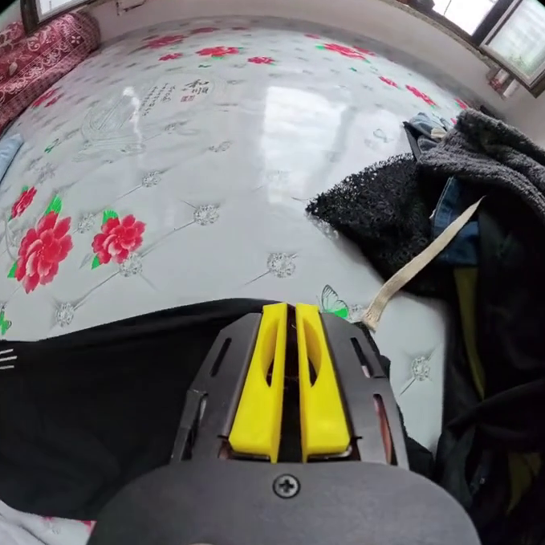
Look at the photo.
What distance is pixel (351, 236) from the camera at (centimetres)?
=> About 29.5 cm.
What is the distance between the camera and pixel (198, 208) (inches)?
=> About 11.7 in.
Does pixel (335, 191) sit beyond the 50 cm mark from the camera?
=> No.
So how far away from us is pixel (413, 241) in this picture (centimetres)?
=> About 29.6 cm.
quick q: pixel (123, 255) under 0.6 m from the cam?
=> Yes.
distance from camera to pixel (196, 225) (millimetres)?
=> About 287 mm.
